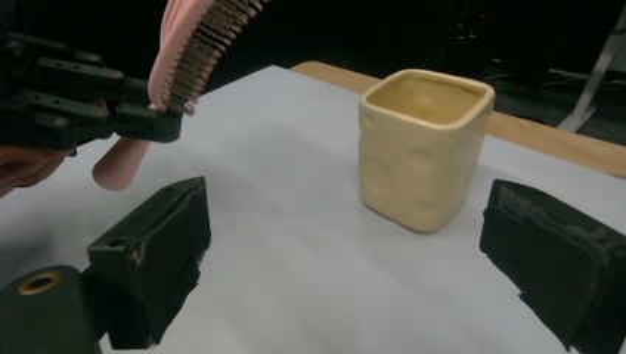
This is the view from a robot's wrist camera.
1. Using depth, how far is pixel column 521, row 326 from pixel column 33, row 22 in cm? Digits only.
115.1
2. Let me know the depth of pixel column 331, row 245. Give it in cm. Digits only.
28.0
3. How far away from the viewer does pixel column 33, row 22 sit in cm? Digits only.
81.3
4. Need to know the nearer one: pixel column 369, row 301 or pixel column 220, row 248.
pixel column 369, row 301
